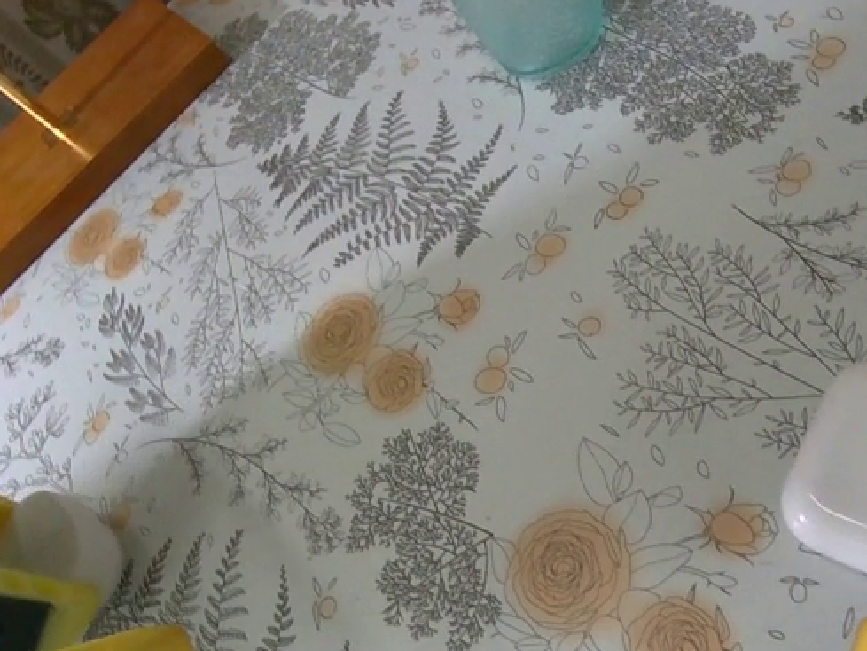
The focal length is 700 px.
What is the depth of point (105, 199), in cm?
42.3
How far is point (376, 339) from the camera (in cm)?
29.5
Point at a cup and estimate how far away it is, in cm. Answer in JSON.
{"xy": [536, 16], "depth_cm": 28.7}
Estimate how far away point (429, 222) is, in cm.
31.1
